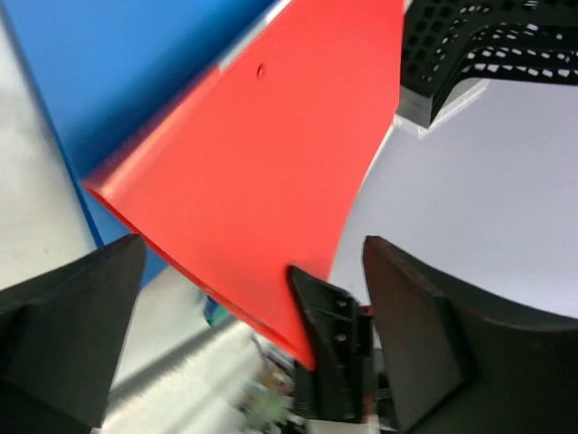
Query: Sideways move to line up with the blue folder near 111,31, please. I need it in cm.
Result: 6.2 cm to the left, approximately.
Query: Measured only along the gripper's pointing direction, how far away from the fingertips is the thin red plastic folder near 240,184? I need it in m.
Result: 0.084 m along the approach axis.
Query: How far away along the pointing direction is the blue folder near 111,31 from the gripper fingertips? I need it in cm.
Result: Close to 8.1 cm.
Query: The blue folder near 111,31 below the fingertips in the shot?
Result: No.
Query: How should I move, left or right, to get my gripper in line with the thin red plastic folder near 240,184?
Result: For the thin red plastic folder near 240,184, it's left.
